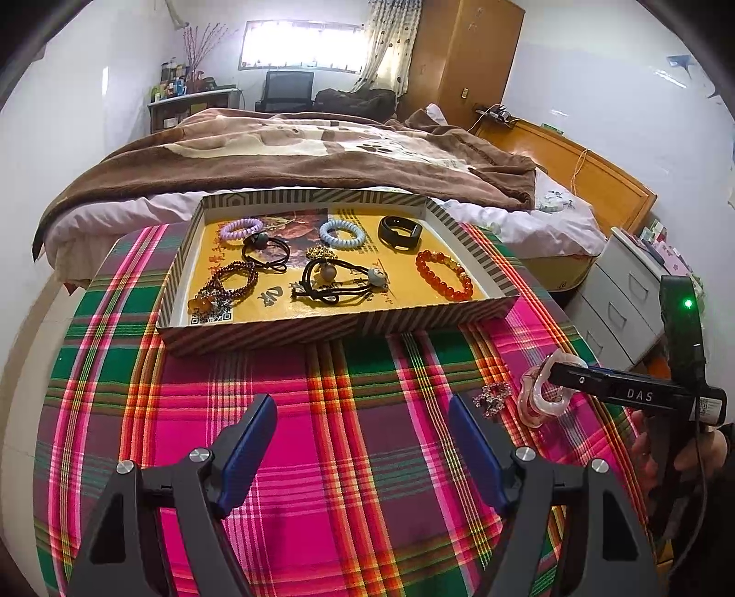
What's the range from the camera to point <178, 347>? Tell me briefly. Its depth is about 17.3 cm.
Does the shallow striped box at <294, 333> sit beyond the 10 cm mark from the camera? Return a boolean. true
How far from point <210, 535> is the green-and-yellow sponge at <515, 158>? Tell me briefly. I can't find the green-and-yellow sponge in this picture.
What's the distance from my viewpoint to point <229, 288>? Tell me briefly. Depth: 23.7 cm.
